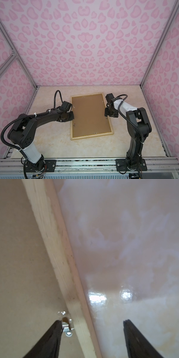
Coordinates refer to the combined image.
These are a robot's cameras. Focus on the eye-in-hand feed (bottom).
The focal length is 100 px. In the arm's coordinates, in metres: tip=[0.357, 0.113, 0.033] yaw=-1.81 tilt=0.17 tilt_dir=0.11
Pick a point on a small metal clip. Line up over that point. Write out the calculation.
Small metal clip: pixel (67, 330)
Going straight down, the gripper lands at: (92, 308)
Offset right in the picture ≈ -0.030 m
Offset up in the picture ≈ -0.030 m
Picture right, in the arm's axes = (cos(yaw), sin(yaw)) = (cos(-1.81), sin(-1.81)) = (-0.237, -0.972)
Picture up, in the arm's axes = (-sin(yaw), cos(yaw)) = (0.972, -0.237)
Move = offset right × picture right + offset up × picture up = -0.030 × (-0.237, -0.972) + (-0.030) × (0.972, -0.237) = (-0.022, 0.036) m
Target = tip + move = (0.357, 0.113) + (-0.022, 0.036) = (0.335, 0.149) m
Length of the move = √((-0.022)² + 0.036²) = 0.042 m
Lined up before moving (within 0.02 m)? 0.042 ≥ 0.02, so no
